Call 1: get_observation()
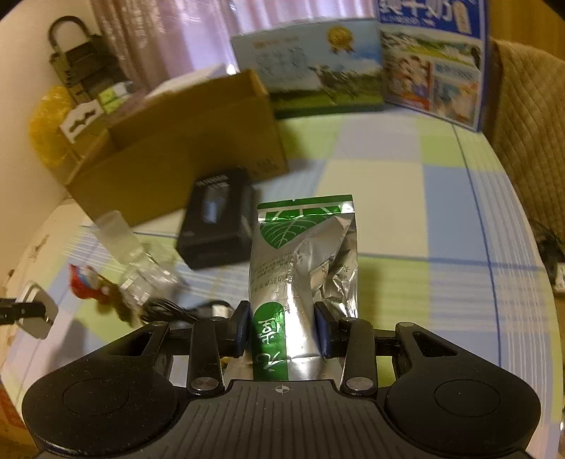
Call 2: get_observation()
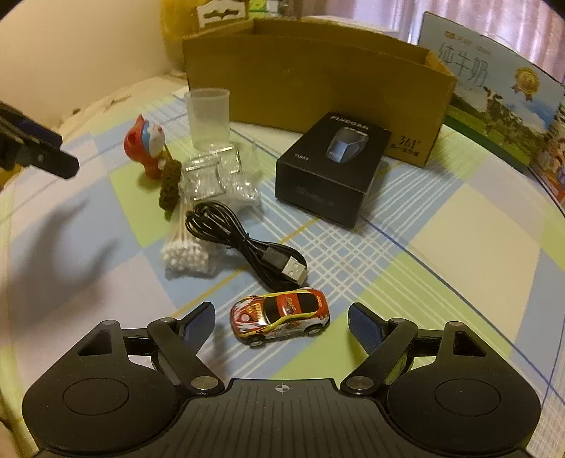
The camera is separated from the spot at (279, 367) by 163 mm.
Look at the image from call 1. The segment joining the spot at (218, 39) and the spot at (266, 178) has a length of 1347 mm.
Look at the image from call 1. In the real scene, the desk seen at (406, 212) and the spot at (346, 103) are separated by 302 mm, point to point.
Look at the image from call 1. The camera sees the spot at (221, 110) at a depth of 295 mm.
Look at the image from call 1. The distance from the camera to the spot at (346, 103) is 472 mm.
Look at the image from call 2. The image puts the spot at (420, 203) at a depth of 256 mm.
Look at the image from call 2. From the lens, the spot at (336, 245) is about 223 mm away.
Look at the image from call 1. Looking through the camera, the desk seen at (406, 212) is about 298 mm away.
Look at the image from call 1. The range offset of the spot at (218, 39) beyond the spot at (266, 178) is 754 mm.
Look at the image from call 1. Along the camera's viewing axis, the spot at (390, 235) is 284 mm out.
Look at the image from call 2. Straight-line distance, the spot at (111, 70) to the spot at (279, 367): 1769 mm.
